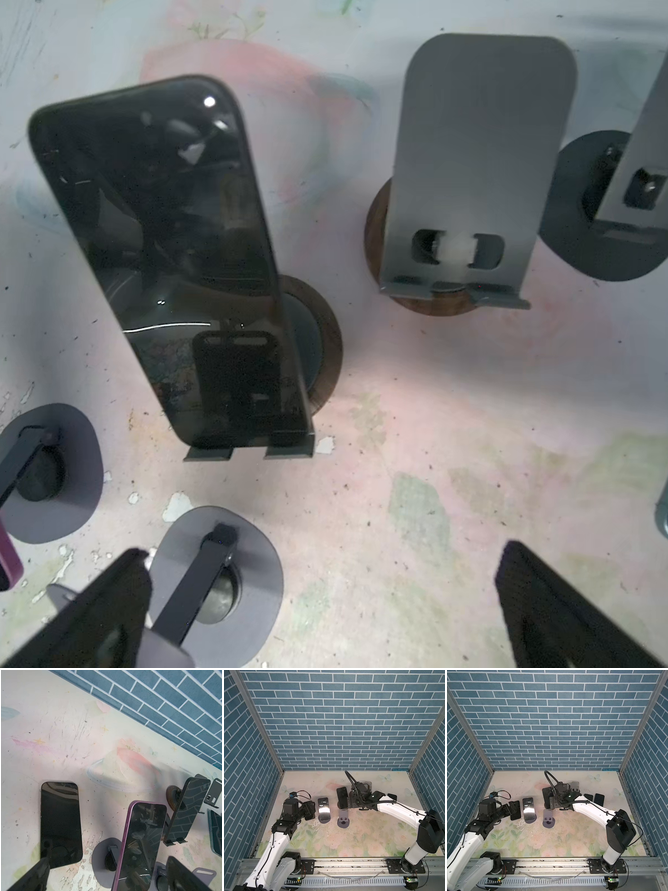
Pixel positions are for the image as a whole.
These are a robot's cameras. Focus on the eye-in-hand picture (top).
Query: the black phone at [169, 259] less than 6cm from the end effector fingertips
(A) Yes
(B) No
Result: B
